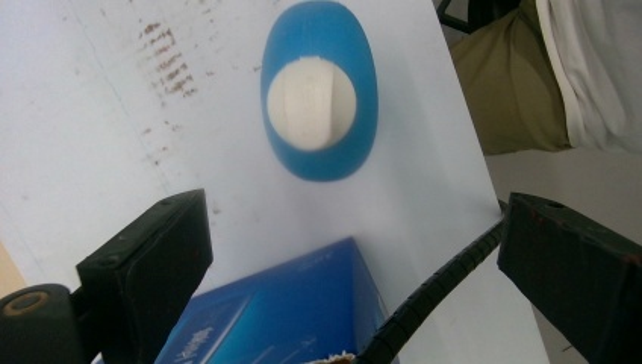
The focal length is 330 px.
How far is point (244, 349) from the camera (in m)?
0.206
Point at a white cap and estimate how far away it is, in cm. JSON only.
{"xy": [311, 94], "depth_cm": 11.4}
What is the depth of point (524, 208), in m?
0.084
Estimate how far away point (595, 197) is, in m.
0.925
